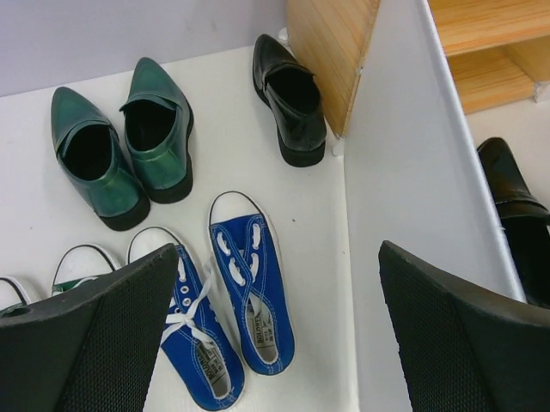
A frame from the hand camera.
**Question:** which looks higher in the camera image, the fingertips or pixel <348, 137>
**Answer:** In the camera image, pixel <348, 137> appears higher than the fingertips.

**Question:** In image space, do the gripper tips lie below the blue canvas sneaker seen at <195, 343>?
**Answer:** No.

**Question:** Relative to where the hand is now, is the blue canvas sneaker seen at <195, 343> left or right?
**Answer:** Left!

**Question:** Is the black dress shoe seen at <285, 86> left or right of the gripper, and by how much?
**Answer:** That's 1.2 cm to the right.

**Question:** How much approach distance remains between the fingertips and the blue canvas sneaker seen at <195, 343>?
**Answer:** 4.2 cm more.

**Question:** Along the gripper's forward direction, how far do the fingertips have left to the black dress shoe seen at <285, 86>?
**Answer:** 41.6 cm along the approach axis.

